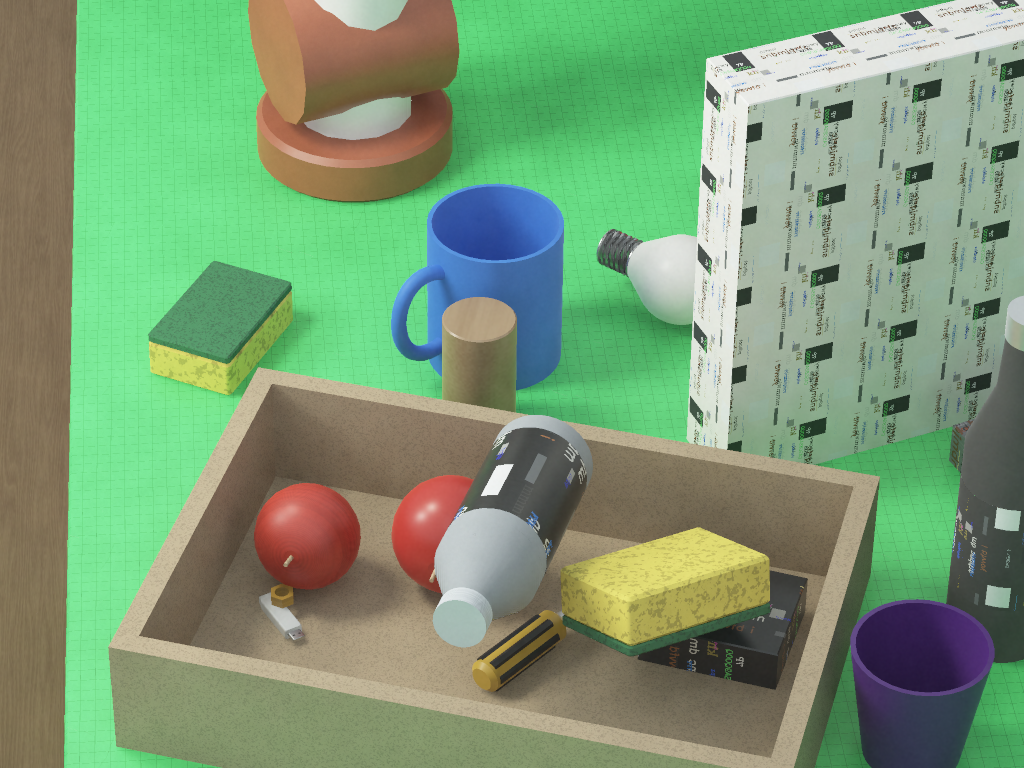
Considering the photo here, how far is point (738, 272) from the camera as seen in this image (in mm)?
2062

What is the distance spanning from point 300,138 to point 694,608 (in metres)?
0.58

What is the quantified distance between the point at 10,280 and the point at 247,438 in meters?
1.67

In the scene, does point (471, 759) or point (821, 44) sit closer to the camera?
point (471, 759)

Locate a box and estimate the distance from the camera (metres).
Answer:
(858,232), 2.083 metres

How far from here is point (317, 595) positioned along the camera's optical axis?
2.08m

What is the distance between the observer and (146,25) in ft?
8.45

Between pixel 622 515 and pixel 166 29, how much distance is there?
652 millimetres

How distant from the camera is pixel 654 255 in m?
2.27

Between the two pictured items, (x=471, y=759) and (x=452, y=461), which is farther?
(x=452, y=461)

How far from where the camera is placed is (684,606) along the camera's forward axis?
1.96 metres

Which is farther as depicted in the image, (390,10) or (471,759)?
(390,10)

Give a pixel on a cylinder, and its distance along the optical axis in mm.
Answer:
(480, 353), 2147 mm

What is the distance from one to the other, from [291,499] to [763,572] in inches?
10.95

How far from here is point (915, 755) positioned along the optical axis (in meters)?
1.95

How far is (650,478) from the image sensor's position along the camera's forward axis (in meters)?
2.09

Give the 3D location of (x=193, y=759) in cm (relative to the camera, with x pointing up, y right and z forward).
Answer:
(-20.9, -17.7, 197.1)

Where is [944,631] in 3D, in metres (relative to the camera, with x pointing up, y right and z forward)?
(-0.138, 0.241, 1.971)

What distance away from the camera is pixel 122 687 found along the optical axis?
1951 mm
